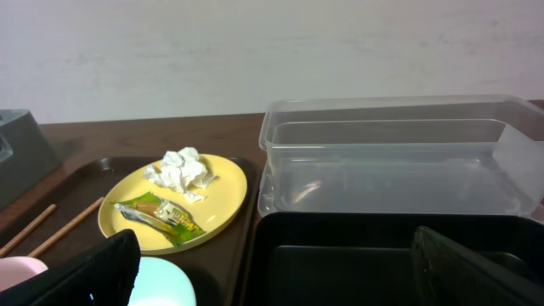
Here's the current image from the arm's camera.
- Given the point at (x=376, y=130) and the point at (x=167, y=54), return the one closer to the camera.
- the point at (x=376, y=130)
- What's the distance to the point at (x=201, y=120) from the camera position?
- about 23.8 inches
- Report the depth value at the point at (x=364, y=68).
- about 22.1 inches
